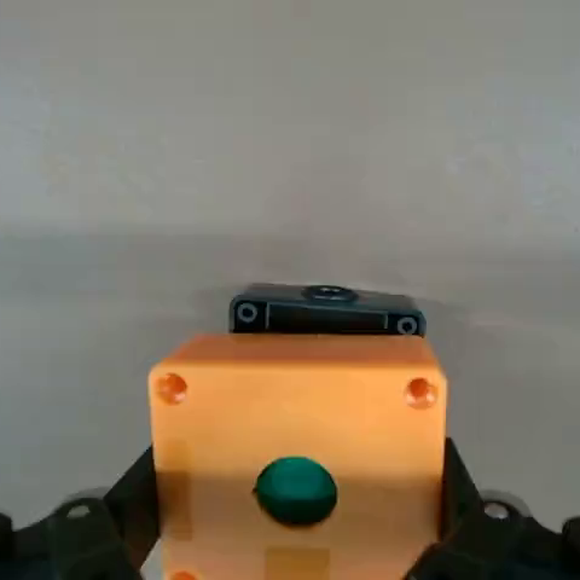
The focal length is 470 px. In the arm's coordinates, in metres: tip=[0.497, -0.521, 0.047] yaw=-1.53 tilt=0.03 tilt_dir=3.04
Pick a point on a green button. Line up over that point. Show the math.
Green button: pixel (296, 491)
Spot straight below the gripper: (307, 448)
Offset right in the image ≈ -0.001 m
Offset up in the image ≈ 0.003 m
Image right, in the arm's axes = (cos(yaw), sin(yaw)) = (cos(-1.53), sin(-1.53)) = (0.041, -0.999)
Image up, in the arm's axes = (-sin(yaw), cos(yaw)) = (0.999, 0.041)
Move = offset right × image right + offset up × image up = -0.001 × (0.041, -0.999) + 0.003 × (0.999, 0.041) = (0.003, 0.001) m
Goal = tip + move = (0.497, -0.521) + (0.003, 0.001) = (0.500, -0.520) m
Distance to move = √(0.003² + 0.001²) = 0.003 m
Already lined up (within 0.02 m)? 0.003 < 0.02, so yes
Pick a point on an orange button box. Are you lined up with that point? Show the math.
Orange button box: pixel (294, 410)
Spot straight below the gripper: (307, 448)
Offset right in the image ≈ -0.001 m
Offset up in the image ≈ 0.026 m
Image right, in the arm's axes = (cos(yaw), sin(yaw)) = (cos(-1.53), sin(-1.53)) = (0.041, -0.999)
Image up, in the arm's axes = (-sin(yaw), cos(yaw)) = (0.999, 0.041)
Move = offset right × image right + offset up × image up = -0.001 × (0.041, -0.999) + 0.026 × (0.999, 0.041) = (0.026, 0.002) m
Goal = tip + move = (0.497, -0.521) + (0.026, 0.002) = (0.523, -0.519) m
Distance to move = √(0.026² + 0.002²) = 0.026 m
Lined up (within 0.02 m)? 0.026 ≥ 0.02, so no
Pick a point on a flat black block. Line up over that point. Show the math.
Flat black block: pixel (329, 311)
Spot straight below the gripper: (307, 448)
Offset right in the image ≈ 0.007 m
Offset up in the image ≈ 0.044 m
Image right, in the arm's axes = (cos(yaw), sin(yaw)) = (cos(-1.53), sin(-1.53)) = (0.041, -0.999)
Image up, in the arm's axes = (-sin(yaw), cos(yaw)) = (0.999, 0.041)
Move = offset right × image right + offset up × image up = 0.007 × (0.041, -0.999) + 0.044 × (0.999, 0.041) = (0.044, -0.005) m
Goal = tip + move = (0.497, -0.521) + (0.044, -0.005) = (0.541, -0.526) m
Distance to move = √(0.044² + (-0.005)²) = 0.044 m
Already lined up (within 0.02 m)? 0.044 ≥ 0.02, so no
